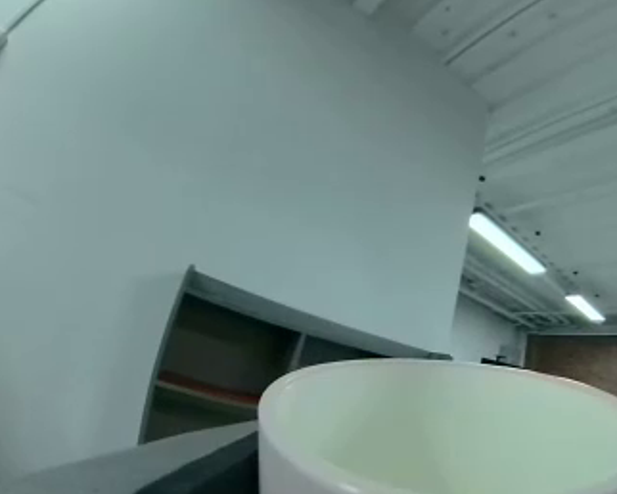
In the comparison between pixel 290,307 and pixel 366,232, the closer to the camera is pixel 290,307.
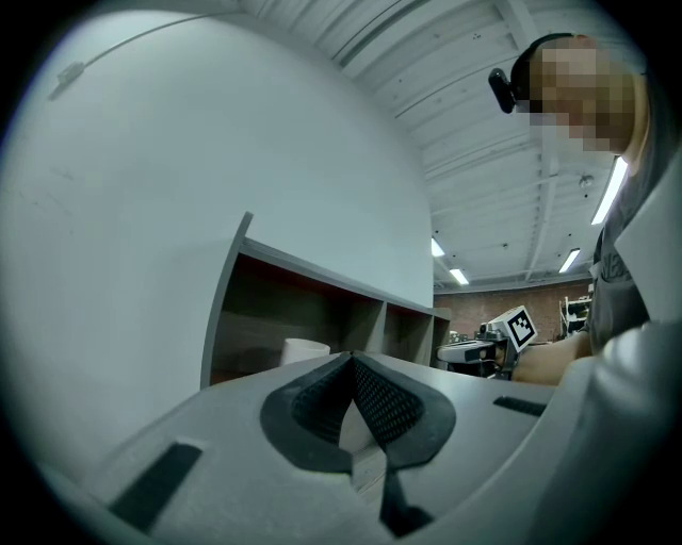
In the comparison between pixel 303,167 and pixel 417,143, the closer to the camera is pixel 303,167.
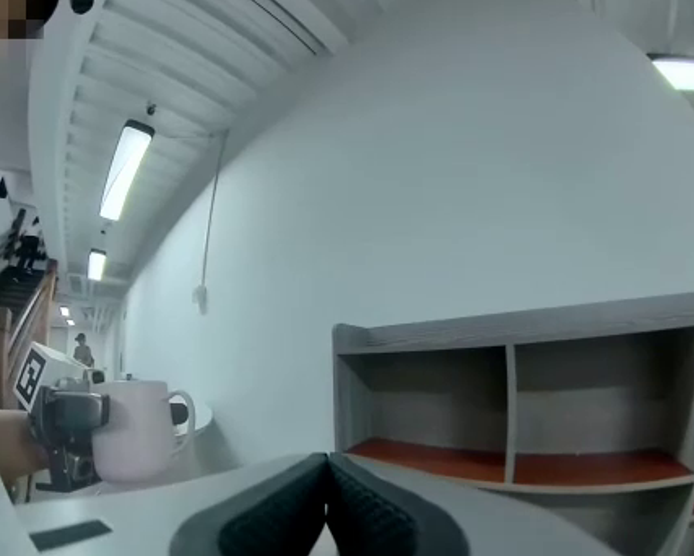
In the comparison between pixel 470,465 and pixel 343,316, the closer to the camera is pixel 470,465.
